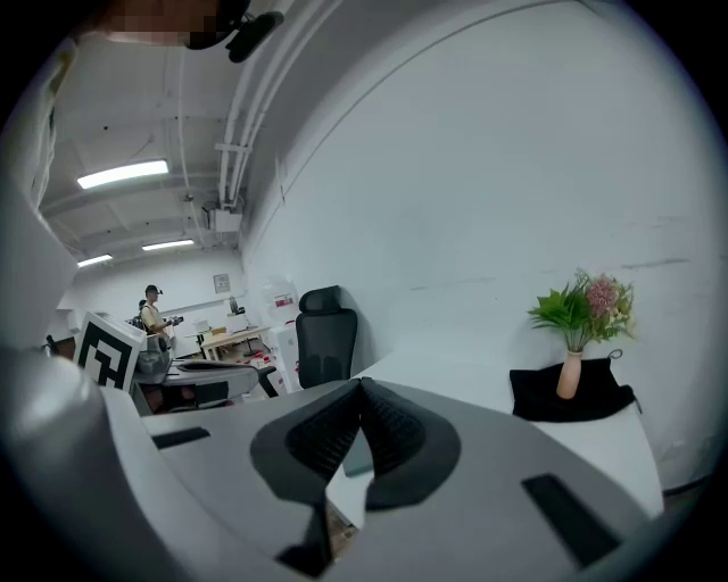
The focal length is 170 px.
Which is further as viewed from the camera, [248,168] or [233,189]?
[248,168]

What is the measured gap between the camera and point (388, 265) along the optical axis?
74.5 cm

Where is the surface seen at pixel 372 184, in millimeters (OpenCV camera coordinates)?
(42, -514, 709)

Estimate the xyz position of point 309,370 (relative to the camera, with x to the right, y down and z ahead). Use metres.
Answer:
(-0.346, 0.478, 1.042)

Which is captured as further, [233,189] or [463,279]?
[233,189]

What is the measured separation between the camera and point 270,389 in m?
0.930

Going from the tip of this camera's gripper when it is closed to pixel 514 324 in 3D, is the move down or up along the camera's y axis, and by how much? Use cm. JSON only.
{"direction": "down", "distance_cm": 3.3}

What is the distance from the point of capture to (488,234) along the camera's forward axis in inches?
17.32

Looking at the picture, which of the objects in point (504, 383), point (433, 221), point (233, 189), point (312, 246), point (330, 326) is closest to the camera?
point (504, 383)

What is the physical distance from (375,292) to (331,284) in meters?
0.381

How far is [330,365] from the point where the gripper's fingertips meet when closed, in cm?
95.4

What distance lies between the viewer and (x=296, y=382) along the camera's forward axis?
1.455 m

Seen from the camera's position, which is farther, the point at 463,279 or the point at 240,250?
the point at 240,250

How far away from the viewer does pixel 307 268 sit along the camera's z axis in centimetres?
130.6

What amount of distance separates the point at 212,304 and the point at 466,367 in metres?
5.666

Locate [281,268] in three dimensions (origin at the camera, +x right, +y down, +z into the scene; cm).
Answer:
(-88.7, -30.0, 175.3)

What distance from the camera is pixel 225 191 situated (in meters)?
1.901

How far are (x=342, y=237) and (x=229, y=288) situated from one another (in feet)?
15.980

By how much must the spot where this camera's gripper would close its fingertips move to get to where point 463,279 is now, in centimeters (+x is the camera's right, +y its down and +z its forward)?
(34.2, -11.1, 42.0)

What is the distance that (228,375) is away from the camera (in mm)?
143

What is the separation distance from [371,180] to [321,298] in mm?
715

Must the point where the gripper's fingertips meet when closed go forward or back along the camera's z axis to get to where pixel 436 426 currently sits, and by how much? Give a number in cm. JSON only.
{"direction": "back", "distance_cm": 5.1}

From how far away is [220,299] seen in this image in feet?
13.147

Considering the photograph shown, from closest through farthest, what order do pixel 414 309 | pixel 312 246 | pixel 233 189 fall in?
pixel 414 309 → pixel 312 246 → pixel 233 189

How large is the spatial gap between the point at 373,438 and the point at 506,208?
2.002 ft

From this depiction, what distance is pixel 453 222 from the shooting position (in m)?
0.509

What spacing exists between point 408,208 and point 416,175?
0.428 feet
